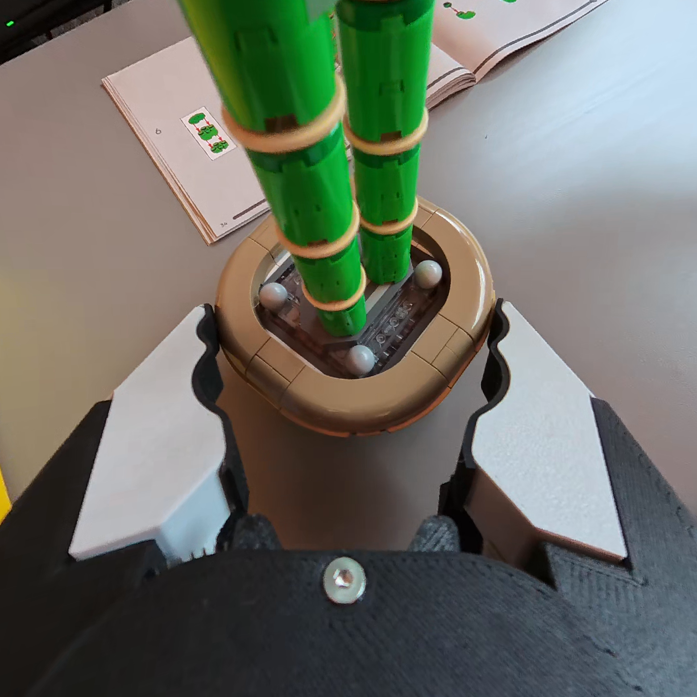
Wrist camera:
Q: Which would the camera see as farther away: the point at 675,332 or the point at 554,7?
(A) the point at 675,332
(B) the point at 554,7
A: (B) the point at 554,7
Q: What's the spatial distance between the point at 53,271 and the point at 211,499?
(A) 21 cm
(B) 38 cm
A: (A) 21 cm
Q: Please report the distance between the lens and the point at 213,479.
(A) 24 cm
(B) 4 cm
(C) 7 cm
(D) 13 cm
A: (C) 7 cm
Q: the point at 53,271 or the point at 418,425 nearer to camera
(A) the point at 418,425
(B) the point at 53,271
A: (A) the point at 418,425
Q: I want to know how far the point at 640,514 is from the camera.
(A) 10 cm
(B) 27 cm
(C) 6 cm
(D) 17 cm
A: (C) 6 cm
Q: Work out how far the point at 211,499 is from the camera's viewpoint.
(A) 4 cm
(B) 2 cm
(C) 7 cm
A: (C) 7 cm
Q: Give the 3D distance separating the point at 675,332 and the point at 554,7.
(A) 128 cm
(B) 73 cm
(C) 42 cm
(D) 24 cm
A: (D) 24 cm
